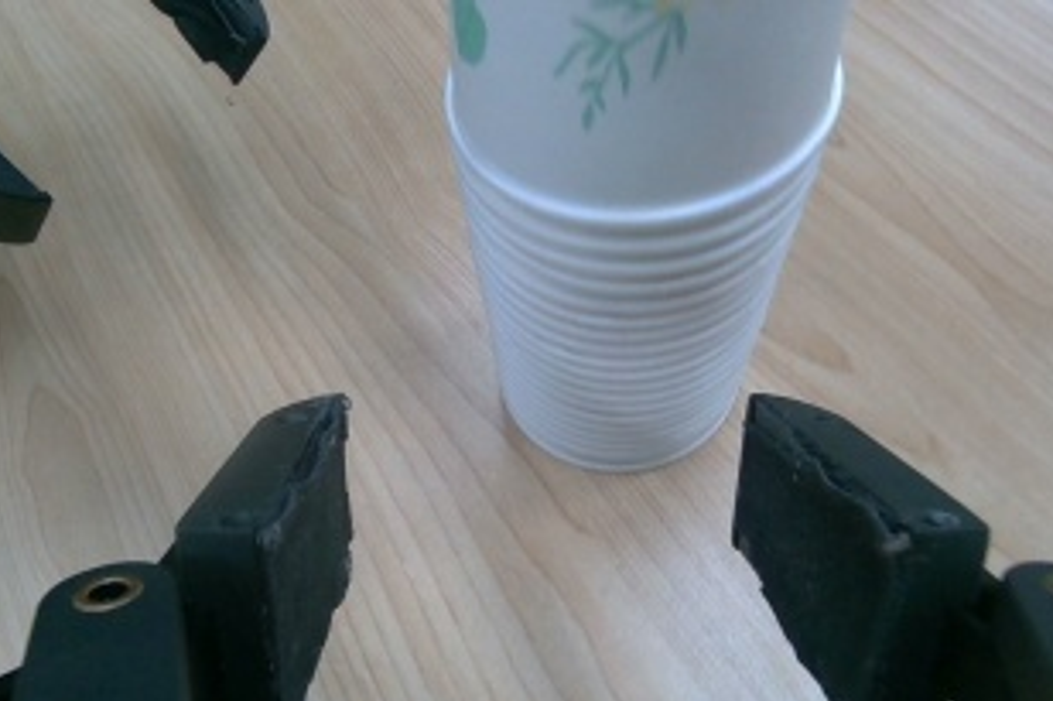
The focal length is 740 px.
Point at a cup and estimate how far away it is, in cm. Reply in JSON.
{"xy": [644, 111], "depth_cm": 10.8}
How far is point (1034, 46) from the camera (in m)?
0.27
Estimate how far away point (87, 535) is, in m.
0.23
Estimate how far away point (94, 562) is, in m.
0.22
